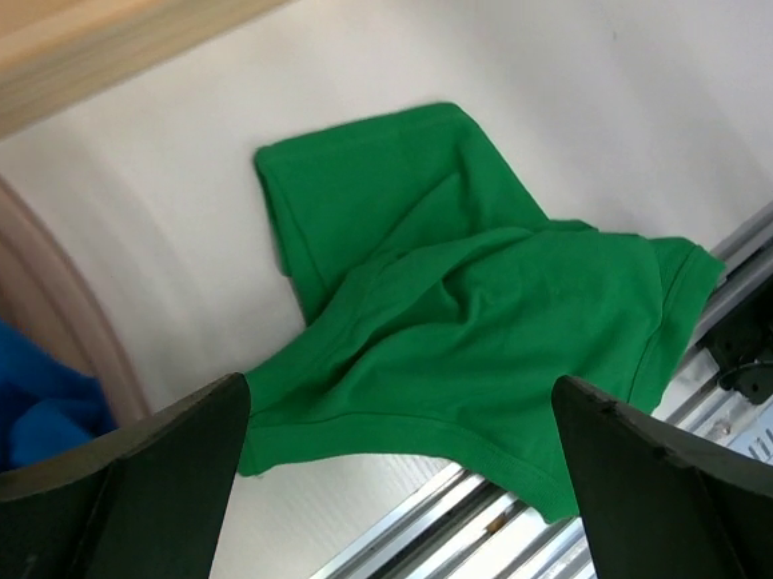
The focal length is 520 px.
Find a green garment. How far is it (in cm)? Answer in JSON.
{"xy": [450, 300], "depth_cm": 31.8}
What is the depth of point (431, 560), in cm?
34.2
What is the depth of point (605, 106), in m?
0.406
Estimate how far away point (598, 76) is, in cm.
40.8
